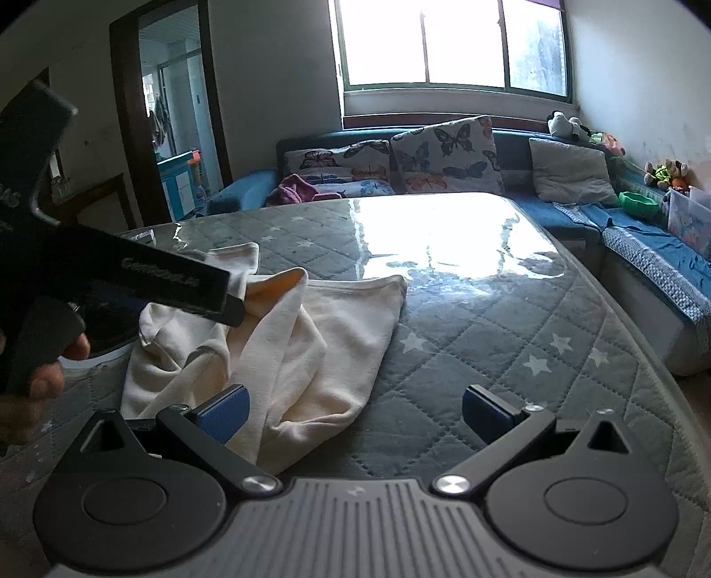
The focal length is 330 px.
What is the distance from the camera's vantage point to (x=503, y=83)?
2.077 meters

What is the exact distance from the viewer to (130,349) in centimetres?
29.4

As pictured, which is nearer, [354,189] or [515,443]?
[515,443]

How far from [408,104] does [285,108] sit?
0.991 m

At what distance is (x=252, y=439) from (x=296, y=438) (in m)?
0.026

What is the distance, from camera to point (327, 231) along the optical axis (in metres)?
0.488

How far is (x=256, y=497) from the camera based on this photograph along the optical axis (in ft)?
0.175

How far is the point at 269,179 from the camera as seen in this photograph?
1.651 metres

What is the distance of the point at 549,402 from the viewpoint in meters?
0.194

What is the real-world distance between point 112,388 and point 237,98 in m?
2.062

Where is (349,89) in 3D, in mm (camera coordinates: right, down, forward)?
(-46, -1750, 2214)

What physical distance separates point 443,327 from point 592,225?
152.2 centimetres

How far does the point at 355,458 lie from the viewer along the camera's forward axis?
0.182 m

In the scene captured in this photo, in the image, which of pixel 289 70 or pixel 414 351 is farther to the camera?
pixel 289 70

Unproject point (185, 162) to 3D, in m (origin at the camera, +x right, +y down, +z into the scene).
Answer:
(-1.768, -1.516, 2.852)

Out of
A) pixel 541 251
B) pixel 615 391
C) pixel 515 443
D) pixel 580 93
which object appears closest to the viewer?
pixel 515 443

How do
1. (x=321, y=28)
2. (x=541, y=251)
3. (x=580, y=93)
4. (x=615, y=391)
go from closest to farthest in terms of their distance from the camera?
(x=615, y=391), (x=541, y=251), (x=321, y=28), (x=580, y=93)

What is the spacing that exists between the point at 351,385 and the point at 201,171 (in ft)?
12.963

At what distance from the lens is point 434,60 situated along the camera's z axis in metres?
2.039

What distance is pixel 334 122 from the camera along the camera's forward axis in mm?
1790

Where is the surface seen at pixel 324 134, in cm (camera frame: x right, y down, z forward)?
(-18.7, -104.8, 178.2)

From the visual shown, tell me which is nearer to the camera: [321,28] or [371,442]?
[371,442]

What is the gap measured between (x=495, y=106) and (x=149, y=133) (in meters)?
2.720
